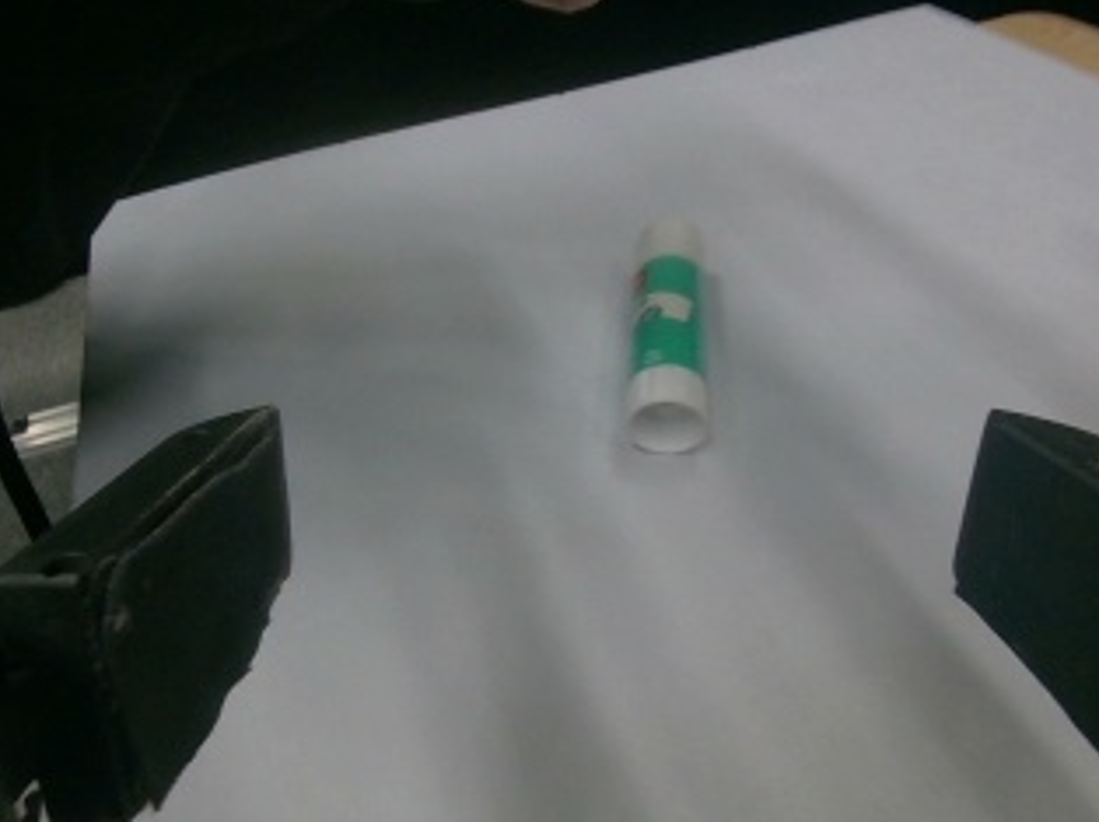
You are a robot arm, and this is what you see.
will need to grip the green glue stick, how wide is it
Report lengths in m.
0.021 metres
